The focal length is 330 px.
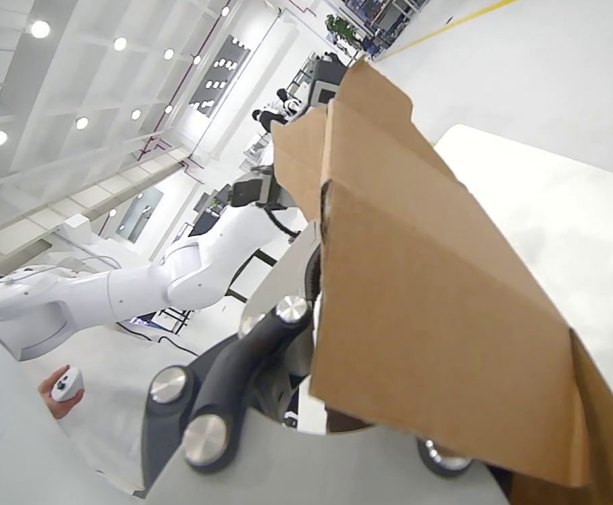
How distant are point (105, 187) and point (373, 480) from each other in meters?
7.238

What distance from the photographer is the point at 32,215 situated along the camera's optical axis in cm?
523.3

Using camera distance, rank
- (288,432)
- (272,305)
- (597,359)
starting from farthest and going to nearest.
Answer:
(597,359)
(272,305)
(288,432)

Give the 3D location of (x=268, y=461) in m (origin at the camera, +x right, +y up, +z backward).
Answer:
(-0.007, -0.036, -0.059)

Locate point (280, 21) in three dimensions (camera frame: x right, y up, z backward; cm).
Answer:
(-56.9, 458.7, -587.3)

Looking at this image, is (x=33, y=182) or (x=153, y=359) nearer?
(x=153, y=359)

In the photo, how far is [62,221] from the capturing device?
17.611ft

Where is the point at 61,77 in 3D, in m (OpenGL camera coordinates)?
(-3.372, 2.375, -4.287)

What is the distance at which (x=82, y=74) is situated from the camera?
4.534m

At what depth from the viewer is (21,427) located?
41.6 cm

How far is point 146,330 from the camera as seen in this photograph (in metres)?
1.017

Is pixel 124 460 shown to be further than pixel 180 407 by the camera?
Yes

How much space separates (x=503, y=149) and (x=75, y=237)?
245.39 inches

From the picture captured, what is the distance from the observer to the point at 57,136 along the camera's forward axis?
195.16 inches

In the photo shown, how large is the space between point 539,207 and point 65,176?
6.941 m

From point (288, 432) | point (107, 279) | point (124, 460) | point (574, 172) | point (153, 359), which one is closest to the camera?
point (288, 432)

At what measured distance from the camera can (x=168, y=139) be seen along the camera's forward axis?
671.9 centimetres

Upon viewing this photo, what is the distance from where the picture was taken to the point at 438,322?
0.067m

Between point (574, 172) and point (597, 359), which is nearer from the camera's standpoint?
point (597, 359)

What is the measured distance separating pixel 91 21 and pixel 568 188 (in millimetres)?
5765

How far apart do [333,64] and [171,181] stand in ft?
22.506

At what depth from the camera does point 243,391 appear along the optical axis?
7.1cm

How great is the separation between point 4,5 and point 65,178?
2848 mm
